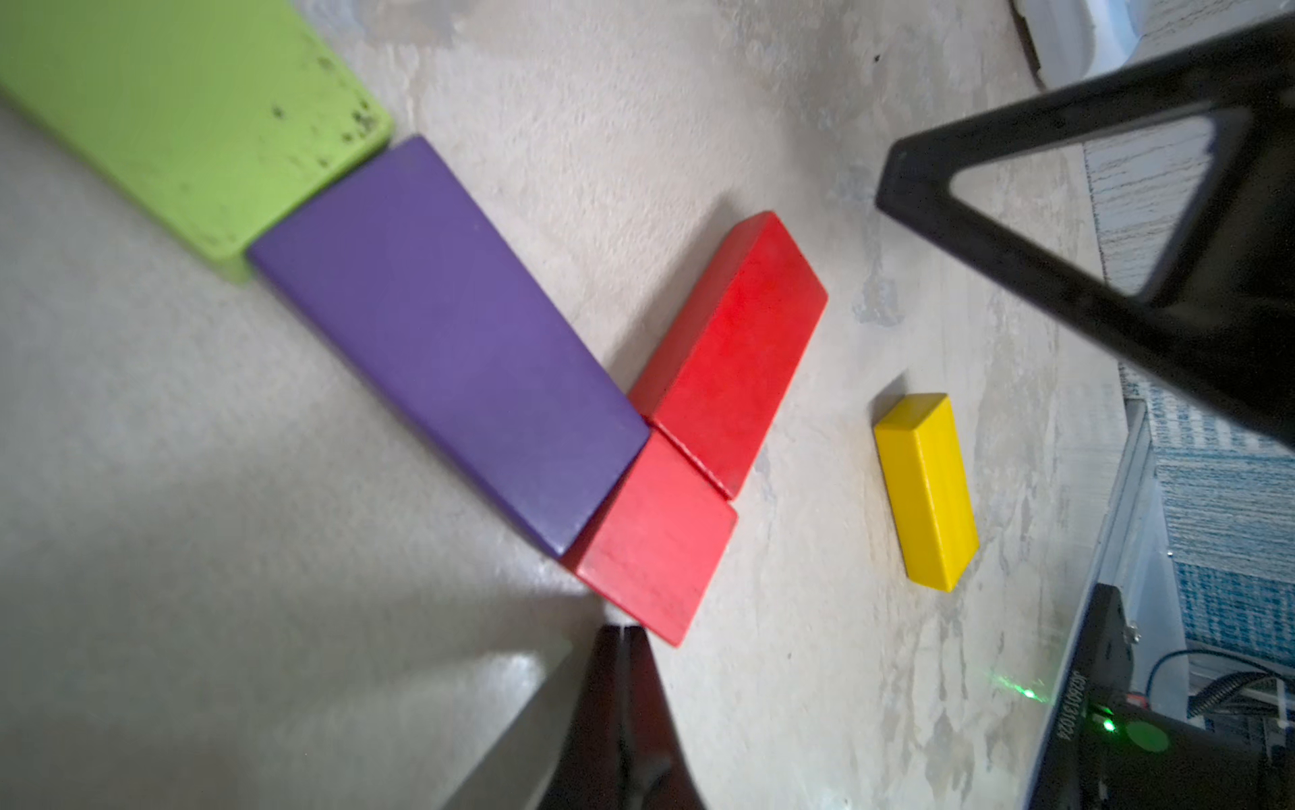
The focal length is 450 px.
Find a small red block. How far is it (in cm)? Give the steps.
Pixel: (651, 539)
Edges: (618, 606), (707, 481)
Apparent size = √((707 - 618)² + (606 - 481)²) = 153 px
Physical size ≈ 2.9 cm
Depth = focal length × physical size / apparent size = 450 × 2.9 / 153 = 8.5 cm
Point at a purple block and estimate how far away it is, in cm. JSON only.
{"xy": [448, 335], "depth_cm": 6.7}
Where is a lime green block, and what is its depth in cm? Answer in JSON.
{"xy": [190, 120], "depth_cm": 5.2}
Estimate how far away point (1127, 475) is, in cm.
36.6
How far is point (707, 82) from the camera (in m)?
0.119
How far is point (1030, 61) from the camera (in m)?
0.267
